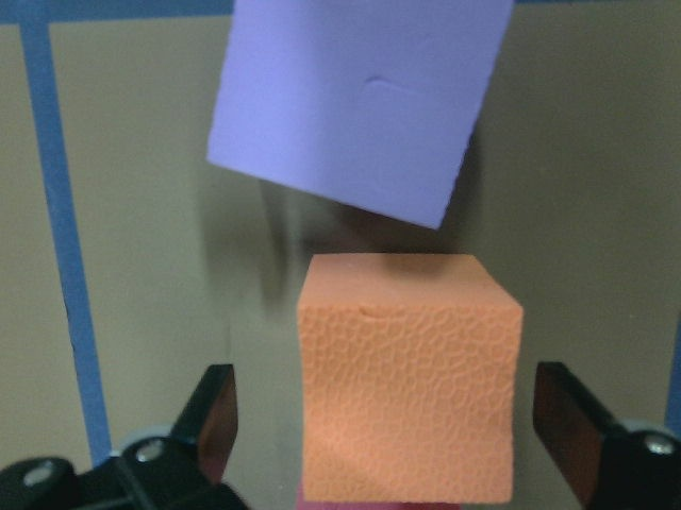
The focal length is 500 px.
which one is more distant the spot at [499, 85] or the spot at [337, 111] The spot at [499, 85].
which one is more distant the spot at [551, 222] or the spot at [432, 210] The spot at [551, 222].
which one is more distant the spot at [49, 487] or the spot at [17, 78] The spot at [17, 78].
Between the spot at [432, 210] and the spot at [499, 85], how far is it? 3 inches.
